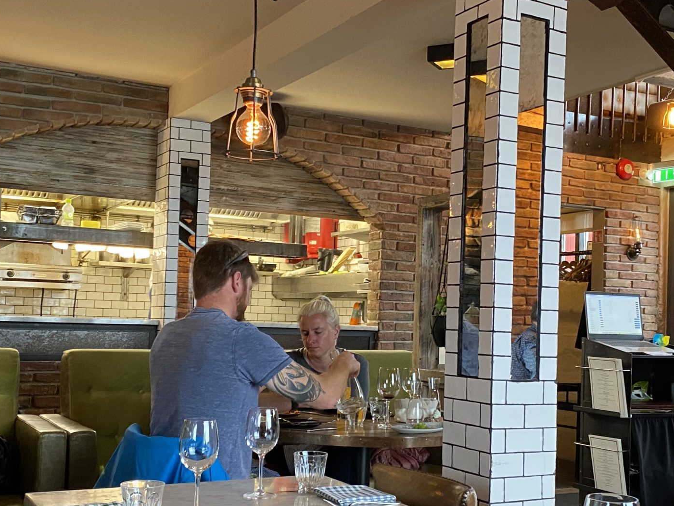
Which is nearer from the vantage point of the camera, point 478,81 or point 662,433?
point 478,81

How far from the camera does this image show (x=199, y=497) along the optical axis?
2.37 meters

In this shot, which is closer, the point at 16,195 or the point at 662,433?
the point at 662,433

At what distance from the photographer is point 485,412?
11.4 feet

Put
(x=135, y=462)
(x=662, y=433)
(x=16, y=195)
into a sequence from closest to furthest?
(x=135, y=462), (x=662, y=433), (x=16, y=195)

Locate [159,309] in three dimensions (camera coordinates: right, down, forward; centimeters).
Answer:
(-138, 45, 725)

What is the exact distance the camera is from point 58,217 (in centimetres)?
937

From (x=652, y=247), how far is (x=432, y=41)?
4.21 m

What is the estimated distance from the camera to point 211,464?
2.47m

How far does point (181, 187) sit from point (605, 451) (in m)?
3.93

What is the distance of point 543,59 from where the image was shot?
3.70 meters

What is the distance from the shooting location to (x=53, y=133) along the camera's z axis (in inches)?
285

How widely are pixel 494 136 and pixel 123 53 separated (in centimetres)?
379

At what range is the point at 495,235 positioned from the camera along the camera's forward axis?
3.55 m

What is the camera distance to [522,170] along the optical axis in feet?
11.6

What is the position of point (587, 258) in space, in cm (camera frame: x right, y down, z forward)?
(249, 6, 905)

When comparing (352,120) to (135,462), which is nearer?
(135,462)

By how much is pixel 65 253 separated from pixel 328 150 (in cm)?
328

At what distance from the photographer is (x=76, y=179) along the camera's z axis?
23.9ft

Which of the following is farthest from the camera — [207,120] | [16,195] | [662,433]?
[16,195]

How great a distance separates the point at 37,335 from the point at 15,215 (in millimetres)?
3260

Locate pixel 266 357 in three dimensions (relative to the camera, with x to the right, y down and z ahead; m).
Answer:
(-0.23, 0.35, 3.09)

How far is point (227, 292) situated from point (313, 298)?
749 centimetres
